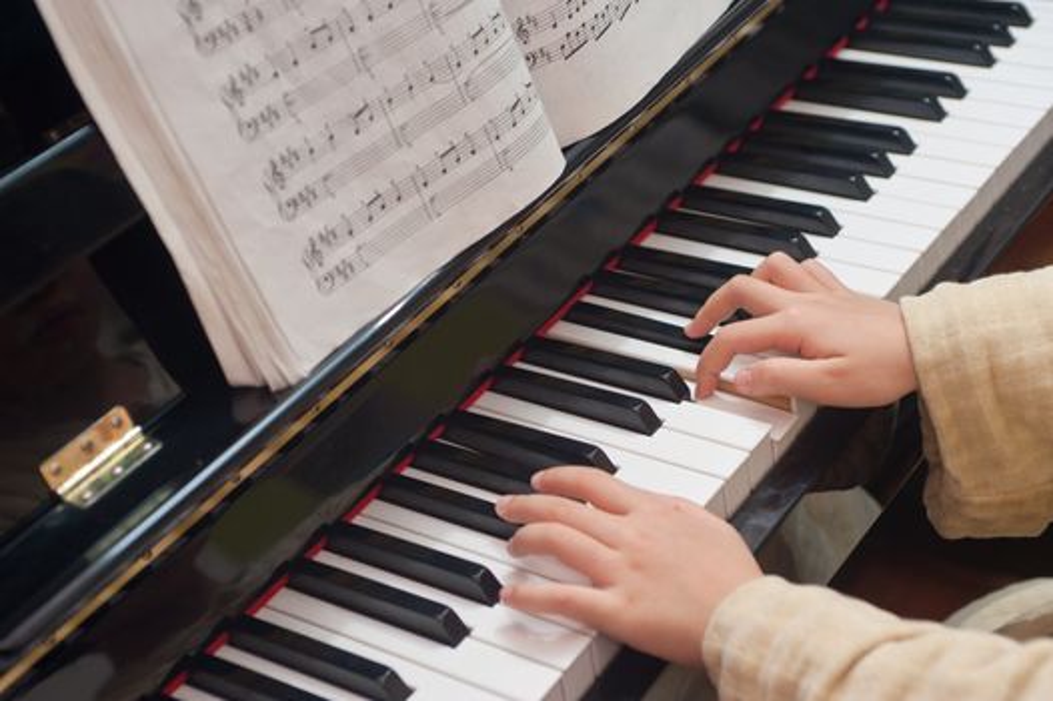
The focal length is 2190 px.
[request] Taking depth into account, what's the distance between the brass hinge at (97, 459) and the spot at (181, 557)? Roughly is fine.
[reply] 2 in
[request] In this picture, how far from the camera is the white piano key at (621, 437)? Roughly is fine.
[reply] 41 in
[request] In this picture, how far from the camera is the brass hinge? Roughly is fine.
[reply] 38 in
